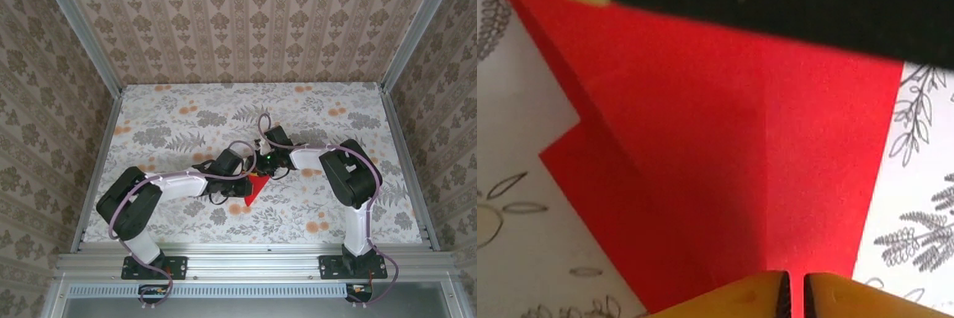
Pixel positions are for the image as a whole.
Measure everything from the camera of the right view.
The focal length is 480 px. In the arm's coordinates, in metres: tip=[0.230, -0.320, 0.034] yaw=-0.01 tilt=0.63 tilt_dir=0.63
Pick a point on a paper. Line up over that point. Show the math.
Paper: at (747, 154)
Spot straight below the gripper: (756, 263)
Gap right in the image ≈ -0.002 m
Gap up in the image ≈ 0.025 m
Image right, in the arm's axes = (cos(yaw), sin(yaw)) = (cos(-0.01), sin(-0.01)) = (1.000, -0.010)
Image up, in the arm's axes = (-sin(yaw), cos(yaw)) = (0.010, 1.000)
Move = gap right · image right + gap up · image up = -0.002 · (1.000, -0.010) + 0.025 · (0.010, 1.000) = (-0.002, 0.025) m
New position = tip + move = (0.230, -0.320) + (-0.002, 0.025) = (0.228, -0.295) m
Length of the move = √((-0.002)² + 0.025²) = 0.025 m
Lined up before the move (within 0.02 m)? 0.025 ≥ 0.02, so no
